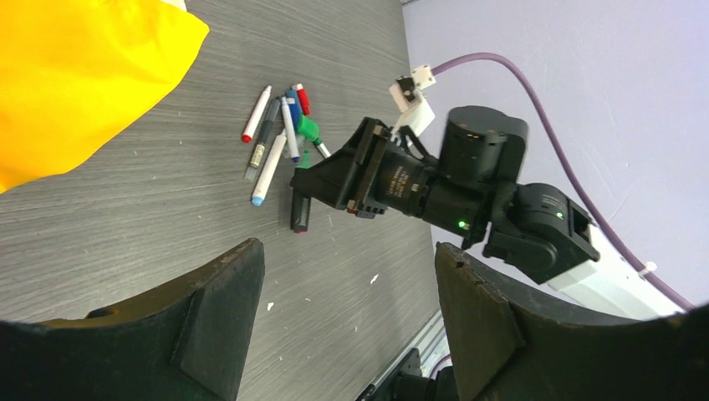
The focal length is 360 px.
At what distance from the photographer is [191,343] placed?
82mm

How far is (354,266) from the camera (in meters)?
0.552

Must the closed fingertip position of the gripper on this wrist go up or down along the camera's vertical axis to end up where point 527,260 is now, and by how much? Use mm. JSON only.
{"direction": "down", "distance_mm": 32}

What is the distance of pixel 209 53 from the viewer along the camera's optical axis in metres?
0.364

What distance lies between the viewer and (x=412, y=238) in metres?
0.745

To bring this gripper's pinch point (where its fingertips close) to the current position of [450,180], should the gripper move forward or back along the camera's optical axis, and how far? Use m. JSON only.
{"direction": "forward", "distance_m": 0.174}

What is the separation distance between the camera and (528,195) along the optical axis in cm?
32.9

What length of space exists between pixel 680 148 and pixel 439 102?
442mm

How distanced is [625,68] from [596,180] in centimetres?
20.3

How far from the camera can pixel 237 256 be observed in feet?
0.389

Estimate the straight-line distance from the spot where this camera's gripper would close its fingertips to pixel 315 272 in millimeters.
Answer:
337

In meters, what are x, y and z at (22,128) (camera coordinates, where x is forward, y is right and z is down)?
(0.198, -0.184, -0.041)

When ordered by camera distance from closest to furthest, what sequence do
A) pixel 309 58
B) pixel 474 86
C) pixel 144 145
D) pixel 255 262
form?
pixel 255 262 → pixel 144 145 → pixel 309 58 → pixel 474 86

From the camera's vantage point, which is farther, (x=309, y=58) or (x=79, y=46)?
(x=309, y=58)

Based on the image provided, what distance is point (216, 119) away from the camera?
0.365m

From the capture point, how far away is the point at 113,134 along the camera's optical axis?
0.810 ft

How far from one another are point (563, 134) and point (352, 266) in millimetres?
498

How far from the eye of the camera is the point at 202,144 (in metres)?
0.349

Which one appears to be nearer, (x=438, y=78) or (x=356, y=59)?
(x=356, y=59)

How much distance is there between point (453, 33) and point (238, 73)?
1.861 ft

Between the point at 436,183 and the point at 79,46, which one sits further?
the point at 436,183

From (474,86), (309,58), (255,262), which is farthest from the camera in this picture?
(474,86)

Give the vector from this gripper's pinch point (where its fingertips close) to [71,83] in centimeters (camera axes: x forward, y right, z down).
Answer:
(6.5, -16.7, -9.0)

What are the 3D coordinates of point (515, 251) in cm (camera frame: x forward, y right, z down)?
(30.9, 13.8, 4.2)

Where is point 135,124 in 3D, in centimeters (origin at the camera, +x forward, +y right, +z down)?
(29.7, -18.1, -6.5)

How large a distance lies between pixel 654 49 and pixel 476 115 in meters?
0.557

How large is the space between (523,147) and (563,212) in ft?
0.260
